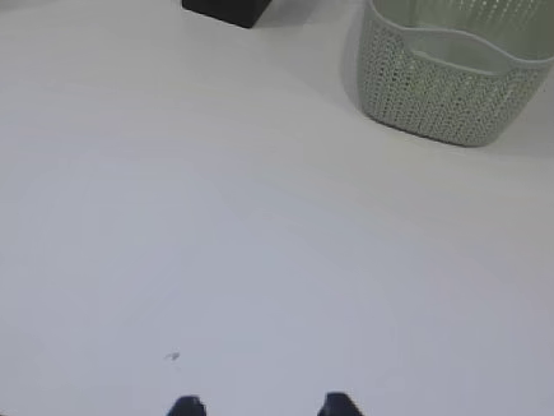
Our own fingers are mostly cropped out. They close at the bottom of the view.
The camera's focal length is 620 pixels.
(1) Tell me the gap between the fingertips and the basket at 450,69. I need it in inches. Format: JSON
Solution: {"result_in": 16.1}
